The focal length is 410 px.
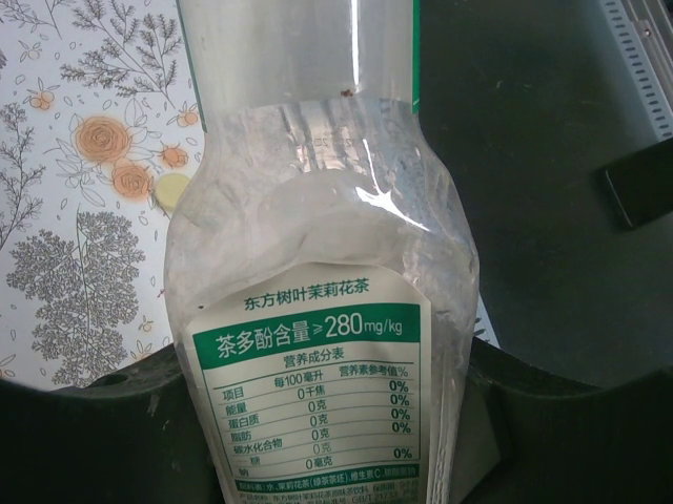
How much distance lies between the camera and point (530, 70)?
479 millimetres

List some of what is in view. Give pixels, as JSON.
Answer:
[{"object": "slim clear pale-labelled bottle", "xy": [315, 315]}]

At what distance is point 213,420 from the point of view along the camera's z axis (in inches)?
2.98

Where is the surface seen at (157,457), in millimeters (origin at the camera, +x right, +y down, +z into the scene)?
(-28, 32, 64)

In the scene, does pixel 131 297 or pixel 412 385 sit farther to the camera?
pixel 131 297

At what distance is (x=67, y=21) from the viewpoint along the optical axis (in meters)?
0.34

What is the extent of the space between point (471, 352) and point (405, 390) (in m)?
0.02

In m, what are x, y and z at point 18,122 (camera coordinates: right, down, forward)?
(-0.240, -0.100, 0.312)

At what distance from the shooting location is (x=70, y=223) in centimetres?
30.9

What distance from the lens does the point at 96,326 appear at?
0.985ft

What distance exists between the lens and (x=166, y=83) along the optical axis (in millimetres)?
351

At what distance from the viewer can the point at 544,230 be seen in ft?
1.44

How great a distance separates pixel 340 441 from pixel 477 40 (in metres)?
0.50

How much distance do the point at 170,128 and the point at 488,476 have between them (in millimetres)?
349

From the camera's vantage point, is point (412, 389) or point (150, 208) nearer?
point (412, 389)

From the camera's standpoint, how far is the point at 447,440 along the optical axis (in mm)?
82

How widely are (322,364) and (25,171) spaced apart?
1.106 ft
